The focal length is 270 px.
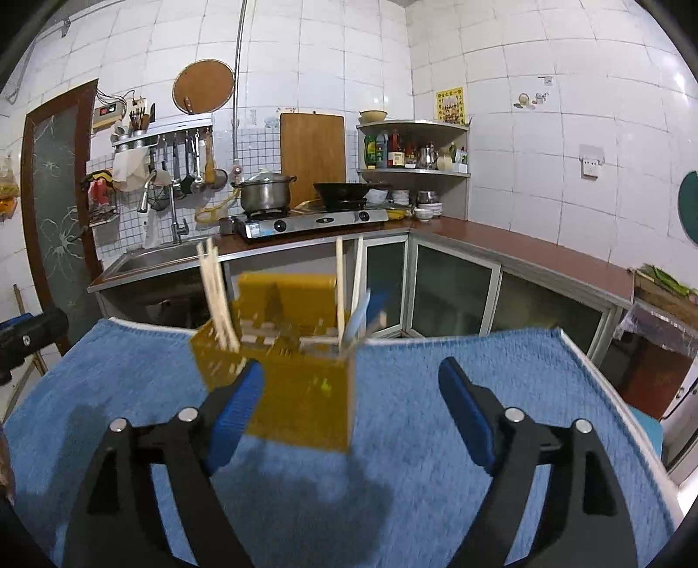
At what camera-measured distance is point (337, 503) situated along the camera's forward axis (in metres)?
0.187

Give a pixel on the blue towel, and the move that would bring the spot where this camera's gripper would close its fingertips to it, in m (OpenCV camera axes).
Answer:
(479,480), offset (0.130, 0.159, 0.066)

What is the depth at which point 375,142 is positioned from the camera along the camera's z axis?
5.275 ft

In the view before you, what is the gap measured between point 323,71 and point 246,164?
0.826m

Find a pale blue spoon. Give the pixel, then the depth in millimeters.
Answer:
(359,313), 230 millimeters

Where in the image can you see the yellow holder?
(301, 394)

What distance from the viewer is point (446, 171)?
145.6 cm

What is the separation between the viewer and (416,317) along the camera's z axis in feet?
4.833

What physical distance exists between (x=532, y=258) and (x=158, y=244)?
5.846ft

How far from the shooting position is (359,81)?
147.1 centimetres

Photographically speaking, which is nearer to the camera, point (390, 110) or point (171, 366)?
point (171, 366)

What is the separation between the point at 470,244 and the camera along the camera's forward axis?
3.382 feet

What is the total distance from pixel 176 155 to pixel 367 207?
3.568ft

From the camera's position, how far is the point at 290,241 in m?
1.059

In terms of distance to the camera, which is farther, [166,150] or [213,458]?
[166,150]

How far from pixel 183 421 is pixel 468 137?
6.215 feet

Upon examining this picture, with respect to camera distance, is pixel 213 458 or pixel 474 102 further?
pixel 474 102

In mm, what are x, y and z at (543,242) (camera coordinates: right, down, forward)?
(1023, -234, 1134)

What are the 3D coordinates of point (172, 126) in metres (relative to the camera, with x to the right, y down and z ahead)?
(-0.922, -0.829, 0.979)

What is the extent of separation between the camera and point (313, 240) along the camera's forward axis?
1.090 meters
